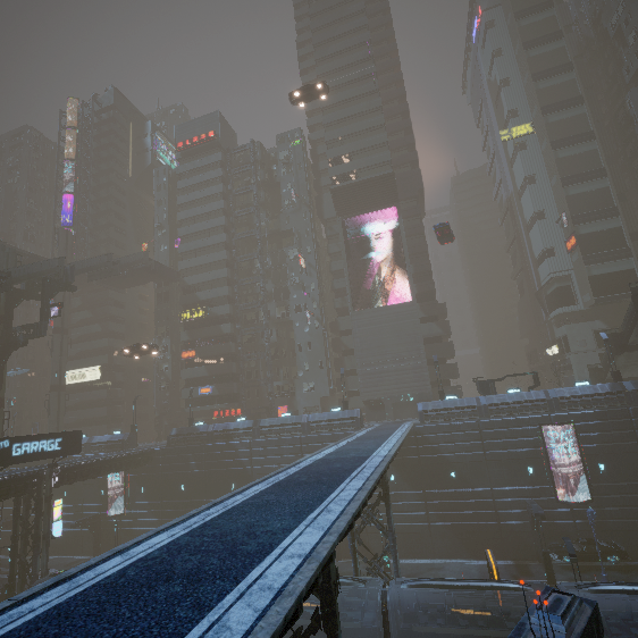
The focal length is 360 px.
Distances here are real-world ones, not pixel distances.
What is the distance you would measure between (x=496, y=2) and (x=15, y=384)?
377 feet

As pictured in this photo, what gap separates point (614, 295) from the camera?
4749 centimetres

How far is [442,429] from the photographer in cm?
3491

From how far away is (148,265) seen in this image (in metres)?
54.1

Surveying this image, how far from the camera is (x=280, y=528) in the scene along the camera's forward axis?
26.7ft

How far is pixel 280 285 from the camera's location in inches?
2254

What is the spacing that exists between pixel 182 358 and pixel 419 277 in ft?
125

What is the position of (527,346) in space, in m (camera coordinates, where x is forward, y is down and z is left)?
(70.94, 5.48, -40.56)

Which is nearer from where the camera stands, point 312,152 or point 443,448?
point 443,448

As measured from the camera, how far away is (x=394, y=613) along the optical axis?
19.1 metres

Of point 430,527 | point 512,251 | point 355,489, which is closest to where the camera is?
point 355,489

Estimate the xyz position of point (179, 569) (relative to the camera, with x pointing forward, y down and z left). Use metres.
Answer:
(6.45, 4.53, 2.52)

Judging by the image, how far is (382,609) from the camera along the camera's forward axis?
18.5 m

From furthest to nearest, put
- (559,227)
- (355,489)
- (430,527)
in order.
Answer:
(559,227) > (430,527) > (355,489)

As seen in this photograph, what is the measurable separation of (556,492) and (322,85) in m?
45.8

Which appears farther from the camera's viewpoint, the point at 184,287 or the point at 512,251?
the point at 512,251

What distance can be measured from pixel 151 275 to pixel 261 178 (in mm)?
24404

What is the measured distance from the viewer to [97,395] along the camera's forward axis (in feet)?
205

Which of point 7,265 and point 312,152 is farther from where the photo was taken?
point 312,152

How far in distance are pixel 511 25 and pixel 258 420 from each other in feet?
241

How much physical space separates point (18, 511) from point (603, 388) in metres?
53.0

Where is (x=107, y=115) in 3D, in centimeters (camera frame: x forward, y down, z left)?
(7591, -4207, 4387)

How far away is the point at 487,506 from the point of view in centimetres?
3253
